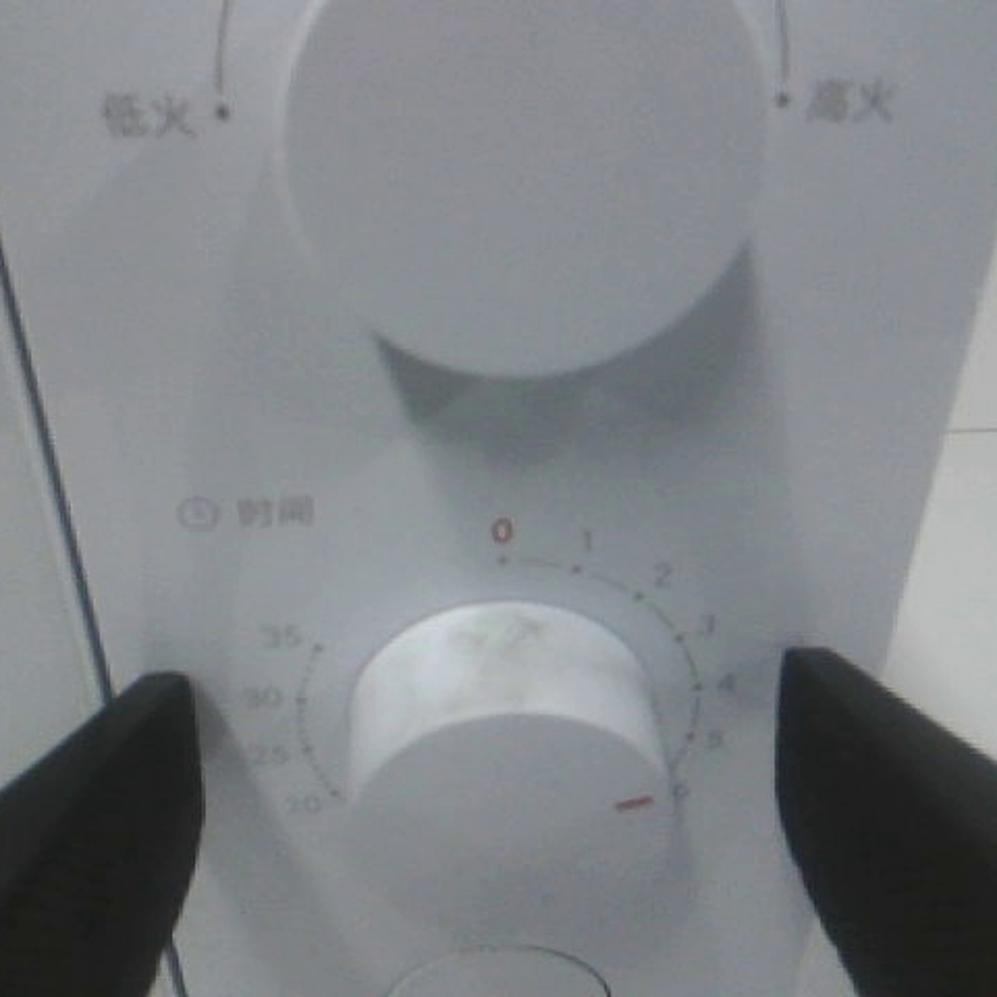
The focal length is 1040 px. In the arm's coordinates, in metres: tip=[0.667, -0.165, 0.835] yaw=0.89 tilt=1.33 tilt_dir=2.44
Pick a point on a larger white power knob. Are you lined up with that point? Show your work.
Larger white power knob: at (526, 167)
Going straight down, the gripper lands at: (517, 811)
Offset right in the picture ≈ -0.007 m
Offset up in the picture ≈ 0.002 m
Picture right, in the arm's axes = (cos(yaw), sin(yaw)) = (cos(0.89), sin(0.89)) = (0.629, 0.777)
Picture up, in the arm's axes = (-sin(yaw), cos(yaw)) = (-0.777, 0.629)
Move = offset right × picture right + offset up × picture up = -0.007 × (0.629, 0.777) + 0.002 × (-0.777, 0.629) = (-0.006, -0.004) m
Goal = tip + move = (0.667, -0.165) + (-0.006, -0.004) = (0.661, -0.169) m
Distance to move = √((-0.006)² + (-0.004)²) = 0.007 m
Lined up (within 0.02 m)? 0.007 < 0.02, so yes
